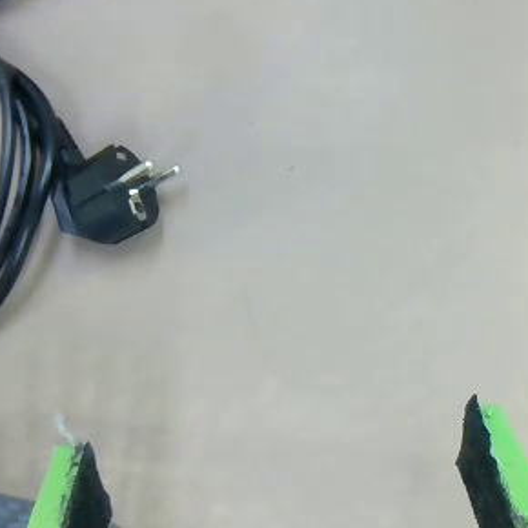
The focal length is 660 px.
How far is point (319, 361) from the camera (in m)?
0.280
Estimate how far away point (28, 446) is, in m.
0.287
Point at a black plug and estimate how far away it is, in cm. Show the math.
Position in the image: (106, 193)
Endpoints: (60, 178), (159, 210)
Apparent size = √((159 − 60)² + (210 − 178)²) = 104 px
Real size ≈ 4.3 cm
Depth = focal length × real size / apparent size = 660 × 4.3 / 104 = 27.3 cm
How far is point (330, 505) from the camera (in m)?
0.282
